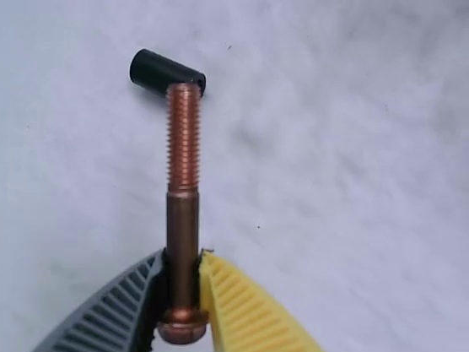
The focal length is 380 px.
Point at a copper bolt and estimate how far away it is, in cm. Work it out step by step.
Pixel: (183, 325)
Endpoints: (181, 344), (192, 83)
Size in the image = sqrt((192 - 181)^2 + (344 - 83)^2) = 261 px
Real size ≈ 8.0 cm
Depth = focal length * real size / size in the image = 380 * 8.0 / 261 = 11.6 cm
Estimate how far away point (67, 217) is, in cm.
22.0
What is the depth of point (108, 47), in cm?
21.2
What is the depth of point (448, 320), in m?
0.160
